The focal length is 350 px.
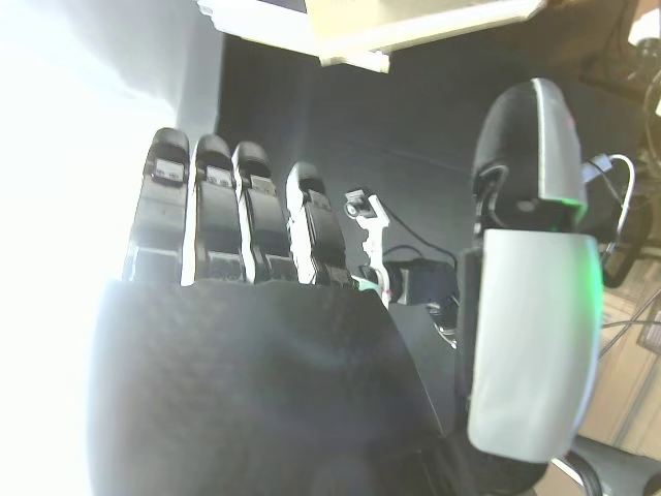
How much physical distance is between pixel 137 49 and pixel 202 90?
0.159 m

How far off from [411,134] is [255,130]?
34.9 cm

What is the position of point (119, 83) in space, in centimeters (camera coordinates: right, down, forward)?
(-30.0, -25.6, 45.4)

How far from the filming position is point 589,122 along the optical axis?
2.568 ft

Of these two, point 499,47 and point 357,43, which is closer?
point 357,43

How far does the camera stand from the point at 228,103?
710 millimetres

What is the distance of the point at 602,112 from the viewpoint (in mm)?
776

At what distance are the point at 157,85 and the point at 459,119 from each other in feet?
2.028

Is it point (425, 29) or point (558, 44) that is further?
point (558, 44)

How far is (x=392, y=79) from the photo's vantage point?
2.495ft

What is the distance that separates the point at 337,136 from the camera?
775mm

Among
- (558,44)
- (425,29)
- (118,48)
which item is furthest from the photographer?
(558,44)

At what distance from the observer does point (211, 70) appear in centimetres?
61.7

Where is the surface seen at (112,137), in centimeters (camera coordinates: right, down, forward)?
(-32.5, -19.1, 47.8)

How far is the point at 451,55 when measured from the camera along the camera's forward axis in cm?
75.9

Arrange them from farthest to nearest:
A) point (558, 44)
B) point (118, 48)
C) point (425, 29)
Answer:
point (558, 44) > point (118, 48) > point (425, 29)

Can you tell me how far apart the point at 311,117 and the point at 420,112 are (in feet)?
0.816

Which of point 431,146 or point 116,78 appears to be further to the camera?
point 431,146

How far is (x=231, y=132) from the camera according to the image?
0.730m

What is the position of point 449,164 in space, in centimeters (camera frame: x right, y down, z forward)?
(25.4, -25.3, 80.6)

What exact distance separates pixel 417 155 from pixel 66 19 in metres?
0.649

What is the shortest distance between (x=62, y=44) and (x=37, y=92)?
61 millimetres

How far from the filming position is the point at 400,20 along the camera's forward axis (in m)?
0.250
